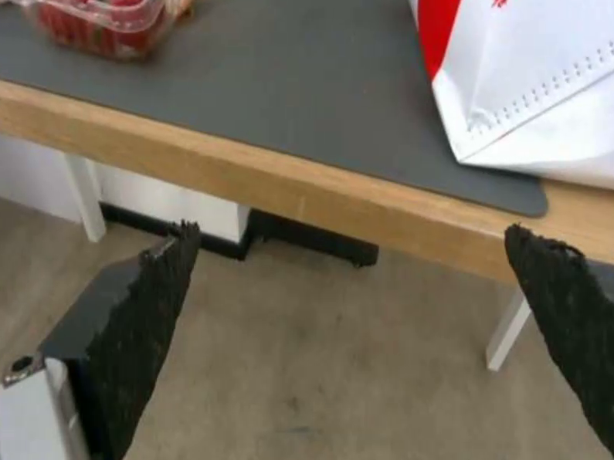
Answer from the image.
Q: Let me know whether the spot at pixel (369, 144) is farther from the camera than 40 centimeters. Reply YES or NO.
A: NO.
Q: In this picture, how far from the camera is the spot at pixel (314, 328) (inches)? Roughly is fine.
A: Estimated at 45 inches.
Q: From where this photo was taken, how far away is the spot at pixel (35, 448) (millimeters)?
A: That's 63 millimeters.
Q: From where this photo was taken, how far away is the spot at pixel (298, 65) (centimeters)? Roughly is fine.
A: 29 centimeters, roughly.
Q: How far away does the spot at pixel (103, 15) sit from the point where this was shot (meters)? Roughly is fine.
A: The camera is 0.25 meters from the spot at pixel (103, 15).
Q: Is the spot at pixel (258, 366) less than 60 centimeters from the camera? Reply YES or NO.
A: NO.
